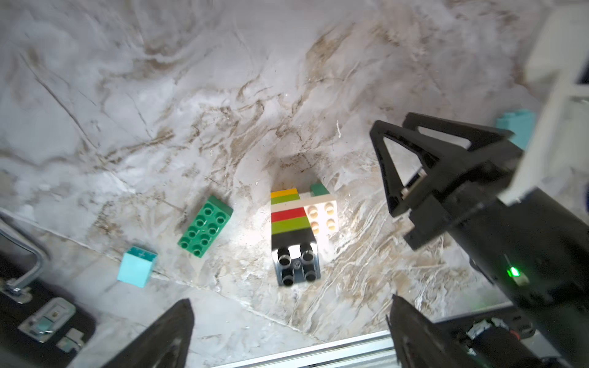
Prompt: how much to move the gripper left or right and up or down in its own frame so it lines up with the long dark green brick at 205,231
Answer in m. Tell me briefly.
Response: Move 0.097 m to the left and 0.056 m down.

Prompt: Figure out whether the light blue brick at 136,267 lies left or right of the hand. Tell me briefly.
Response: For the light blue brick at 136,267, it's left.

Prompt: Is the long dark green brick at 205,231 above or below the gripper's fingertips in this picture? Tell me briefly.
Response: The long dark green brick at 205,231 appears above the gripper's fingertips in the picture.

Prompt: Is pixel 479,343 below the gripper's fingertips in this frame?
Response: Yes.

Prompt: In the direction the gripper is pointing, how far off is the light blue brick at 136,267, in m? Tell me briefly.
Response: That'd be 0.119 m.

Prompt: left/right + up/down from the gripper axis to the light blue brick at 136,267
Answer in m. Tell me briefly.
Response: Go 0.183 m to the left and 0.098 m down.

